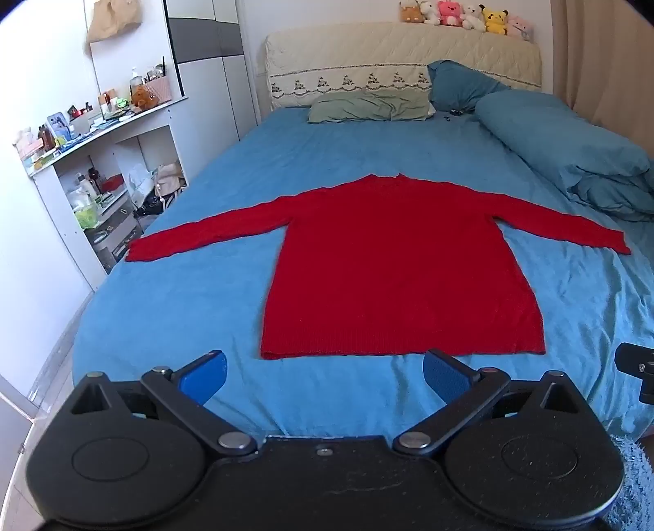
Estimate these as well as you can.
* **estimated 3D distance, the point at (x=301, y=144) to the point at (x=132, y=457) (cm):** 122.4
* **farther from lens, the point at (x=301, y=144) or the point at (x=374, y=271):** point at (x=301, y=144)
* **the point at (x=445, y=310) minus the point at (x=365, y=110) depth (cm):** -100.7
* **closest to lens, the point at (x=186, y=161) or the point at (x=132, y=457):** point at (x=132, y=457)
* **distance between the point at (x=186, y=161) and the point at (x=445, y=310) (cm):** 121.3
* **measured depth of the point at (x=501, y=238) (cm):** 42.9
